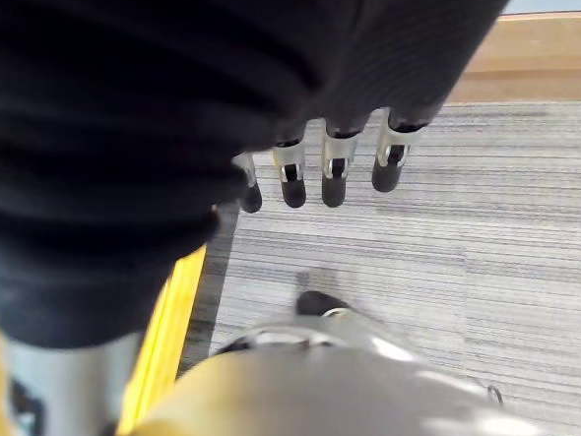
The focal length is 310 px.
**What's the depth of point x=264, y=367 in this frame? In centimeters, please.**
about 9.2 cm

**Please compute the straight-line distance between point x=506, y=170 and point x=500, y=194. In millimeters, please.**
about 47 mm

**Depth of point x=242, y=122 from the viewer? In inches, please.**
about 2.5 in

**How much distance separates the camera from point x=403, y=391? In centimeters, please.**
about 10.0 cm

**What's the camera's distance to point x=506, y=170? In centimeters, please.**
about 58.8 cm

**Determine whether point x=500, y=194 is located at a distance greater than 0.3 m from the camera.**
yes

